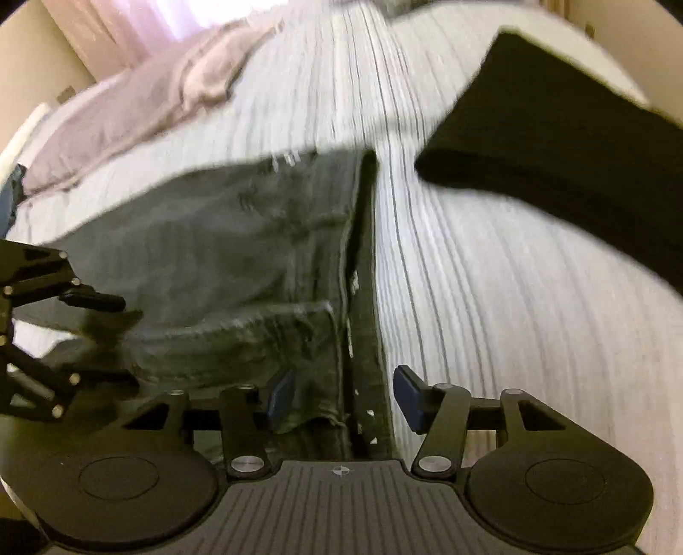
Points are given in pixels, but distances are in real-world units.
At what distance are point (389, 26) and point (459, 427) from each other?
2.063ft

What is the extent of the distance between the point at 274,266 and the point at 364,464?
21.2 cm

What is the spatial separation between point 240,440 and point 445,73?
18.70 inches

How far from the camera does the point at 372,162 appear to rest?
297 mm

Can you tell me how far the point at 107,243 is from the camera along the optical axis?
35.1 centimetres

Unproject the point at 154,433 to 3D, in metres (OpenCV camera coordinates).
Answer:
(-0.043, 0.035, 0.062)

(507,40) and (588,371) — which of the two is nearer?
(588,371)

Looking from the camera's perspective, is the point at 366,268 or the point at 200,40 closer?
the point at 366,268

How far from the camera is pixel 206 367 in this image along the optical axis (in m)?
0.223

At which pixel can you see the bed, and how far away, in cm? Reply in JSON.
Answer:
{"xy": [491, 299], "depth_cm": 20.9}

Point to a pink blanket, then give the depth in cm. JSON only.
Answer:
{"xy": [141, 111], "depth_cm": 45.3}

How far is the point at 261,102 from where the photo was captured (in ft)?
1.410

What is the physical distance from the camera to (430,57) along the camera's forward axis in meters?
0.374

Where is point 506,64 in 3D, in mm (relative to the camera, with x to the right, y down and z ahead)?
(210, -274, 280)

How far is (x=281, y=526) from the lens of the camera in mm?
42

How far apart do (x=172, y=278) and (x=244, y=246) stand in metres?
0.078

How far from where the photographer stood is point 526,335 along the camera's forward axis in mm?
189

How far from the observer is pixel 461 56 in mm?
361
